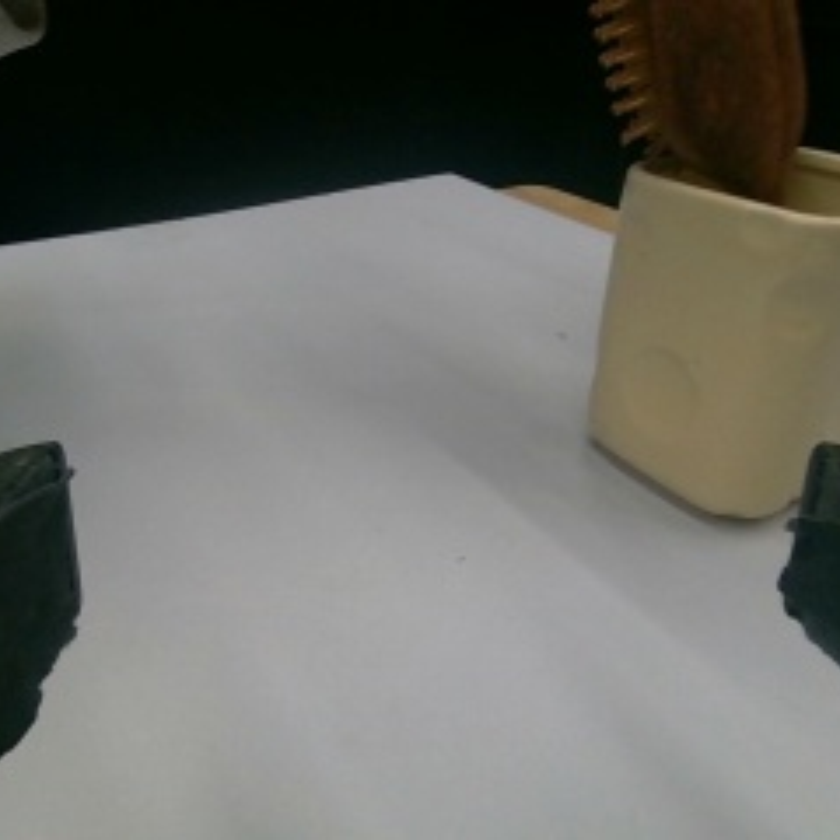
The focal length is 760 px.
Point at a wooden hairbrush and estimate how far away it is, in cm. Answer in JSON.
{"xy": [698, 57], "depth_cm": 22.9}
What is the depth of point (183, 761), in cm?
19.1
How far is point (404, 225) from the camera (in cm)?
54.9
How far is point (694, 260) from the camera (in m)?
0.235
